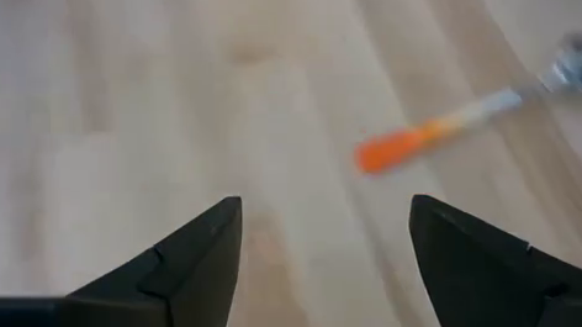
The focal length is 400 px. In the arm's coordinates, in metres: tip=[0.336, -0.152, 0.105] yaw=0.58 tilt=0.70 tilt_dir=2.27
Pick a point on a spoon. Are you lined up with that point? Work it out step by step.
Spoon: at (472, 112)
Where the gripper would land if it went straight down: (331, 248)
Gap right in the image ≈ 0.085 m
Gap up in the image ≈ 0.076 m
Image right, in the arm's axes = (cos(yaw), sin(yaw)) = (cos(0.58), sin(0.58)) = (0.836, 0.548)
Image up, in the arm's axes = (-sin(yaw), cos(yaw)) = (-0.548, 0.836)
Move = gap right × image right + gap up × image up = 0.085 × (0.836, 0.548) + 0.076 × (-0.548, 0.836) = (0.029, 0.110) m
New position = tip + move = (0.336, -0.152) + (0.029, 0.110) = (0.365, -0.042) m
Distance to move = √(0.029² + 0.110²) = 0.114 m
Lined up (within 0.02 m)? 0.114 ≥ 0.02, so no
